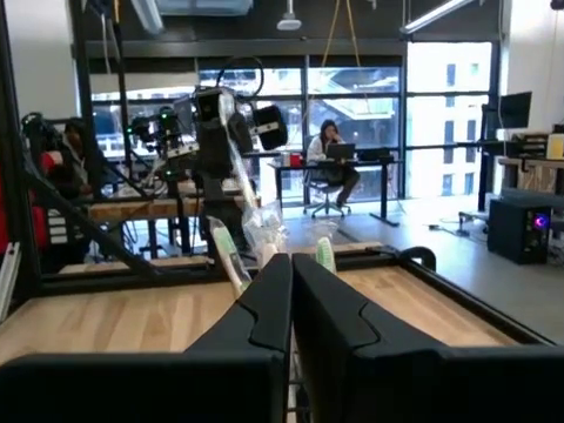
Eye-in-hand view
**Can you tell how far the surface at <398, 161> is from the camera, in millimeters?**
4694 mm

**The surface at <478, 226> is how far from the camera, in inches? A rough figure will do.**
154 in

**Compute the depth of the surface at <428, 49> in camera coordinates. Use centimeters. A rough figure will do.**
466 cm

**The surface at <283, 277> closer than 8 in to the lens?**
Yes

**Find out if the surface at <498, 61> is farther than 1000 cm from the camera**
No

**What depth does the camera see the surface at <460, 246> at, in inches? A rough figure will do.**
135 in

